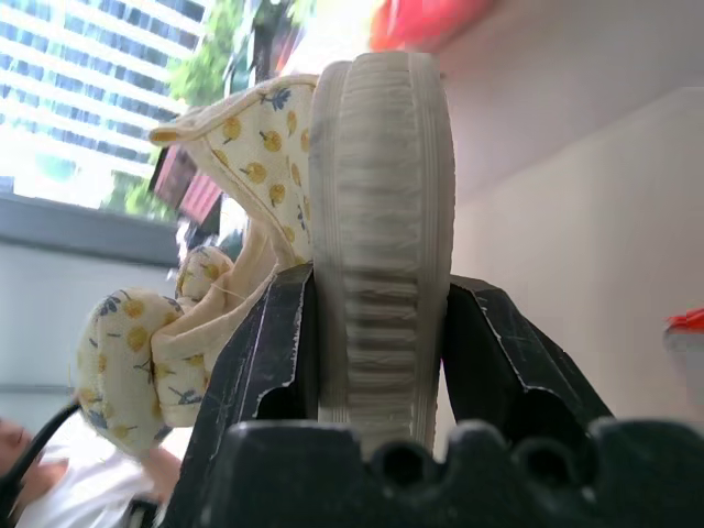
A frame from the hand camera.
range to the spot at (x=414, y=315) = 8.1 centimeters
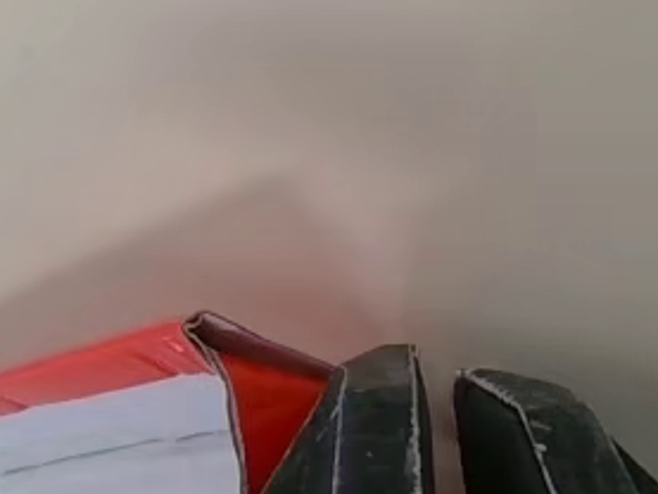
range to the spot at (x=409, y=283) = 10.9 centimeters
